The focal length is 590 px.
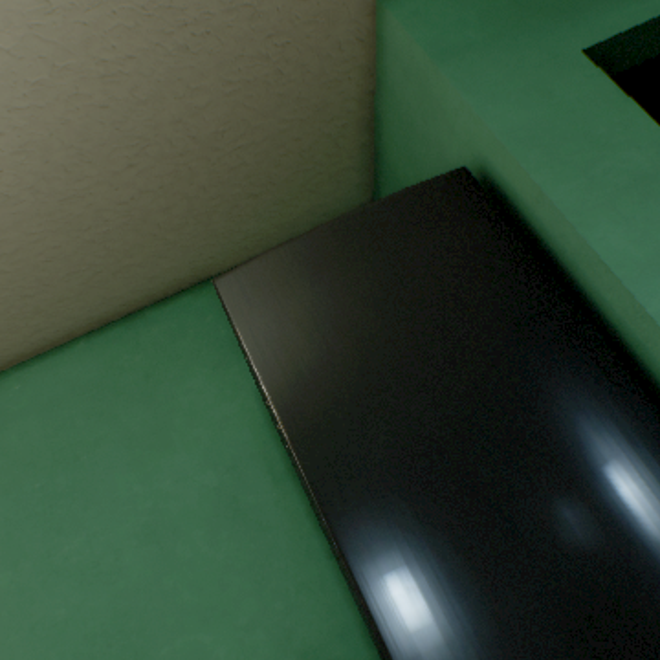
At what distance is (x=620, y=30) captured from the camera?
4.52 ft

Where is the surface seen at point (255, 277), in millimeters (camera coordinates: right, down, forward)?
(-160, -105, 1226)

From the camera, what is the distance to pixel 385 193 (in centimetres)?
198

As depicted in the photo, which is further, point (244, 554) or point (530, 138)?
point (244, 554)

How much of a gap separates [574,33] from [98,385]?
1.59 meters

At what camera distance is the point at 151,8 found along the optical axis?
124cm

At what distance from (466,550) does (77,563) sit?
3.93 ft

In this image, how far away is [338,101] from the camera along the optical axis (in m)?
1.69

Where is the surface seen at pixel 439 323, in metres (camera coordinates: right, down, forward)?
(0.20, -0.01, 1.14)

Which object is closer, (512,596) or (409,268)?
(512,596)

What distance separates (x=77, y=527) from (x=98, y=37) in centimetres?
130

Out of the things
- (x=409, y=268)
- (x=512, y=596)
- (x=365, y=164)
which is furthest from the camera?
(x=365, y=164)

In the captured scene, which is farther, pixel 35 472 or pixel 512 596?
pixel 35 472

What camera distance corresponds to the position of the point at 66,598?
1546 mm

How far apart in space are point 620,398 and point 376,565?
0.51 m

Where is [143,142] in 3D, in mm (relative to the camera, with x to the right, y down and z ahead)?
(-477, -471, 1478)

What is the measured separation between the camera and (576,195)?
1.18 meters

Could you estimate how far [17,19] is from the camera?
112 cm

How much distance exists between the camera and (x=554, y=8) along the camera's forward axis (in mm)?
1427

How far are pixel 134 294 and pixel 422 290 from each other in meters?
1.11

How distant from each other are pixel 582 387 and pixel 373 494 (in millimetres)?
408

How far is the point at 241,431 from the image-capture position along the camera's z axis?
1.76 metres

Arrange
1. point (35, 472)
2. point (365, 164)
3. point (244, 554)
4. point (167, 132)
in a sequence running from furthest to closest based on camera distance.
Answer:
point (365, 164)
point (35, 472)
point (244, 554)
point (167, 132)
